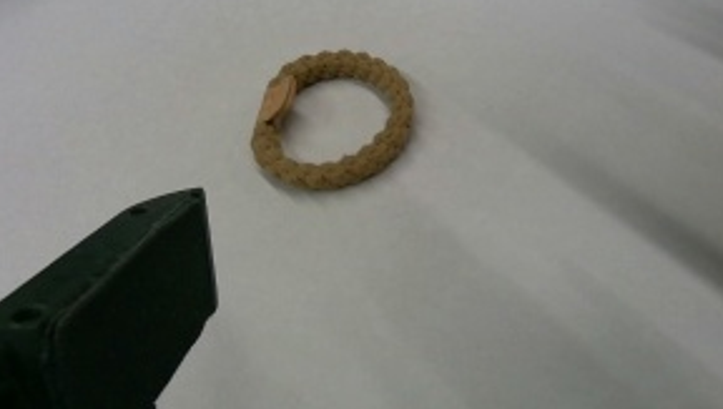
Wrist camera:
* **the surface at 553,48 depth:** 177 millimeters
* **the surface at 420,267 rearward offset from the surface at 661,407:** 33 millimeters
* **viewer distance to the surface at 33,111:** 223 millimeters
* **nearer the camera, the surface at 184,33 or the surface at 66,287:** The surface at 66,287
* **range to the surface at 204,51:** 219 millimeters
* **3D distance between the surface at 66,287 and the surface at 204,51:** 170 millimeters
